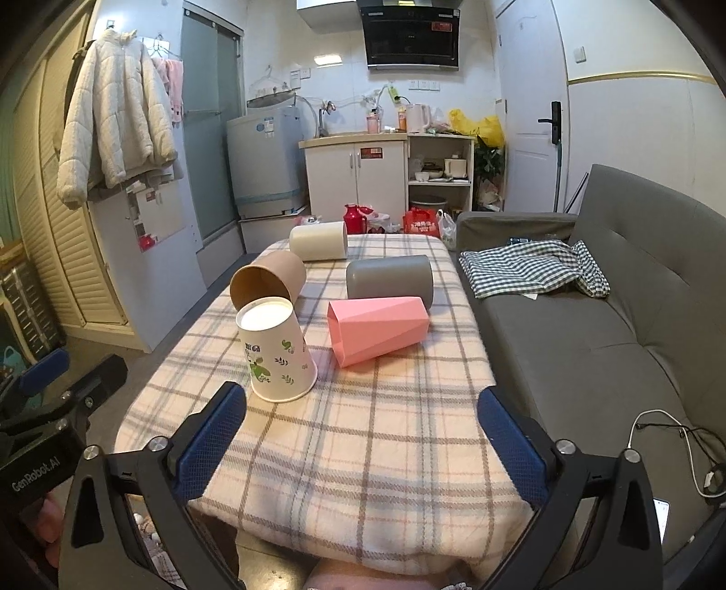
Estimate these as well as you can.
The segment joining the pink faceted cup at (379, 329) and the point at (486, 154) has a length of 2045 mm.
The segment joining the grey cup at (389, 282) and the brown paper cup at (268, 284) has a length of 199 mm.
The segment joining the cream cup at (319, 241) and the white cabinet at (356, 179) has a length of 1539 mm.
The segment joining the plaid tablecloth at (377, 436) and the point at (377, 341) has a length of 90 mm.
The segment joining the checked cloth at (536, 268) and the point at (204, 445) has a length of 965 mm.
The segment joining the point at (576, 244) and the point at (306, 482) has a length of 1158 mm.
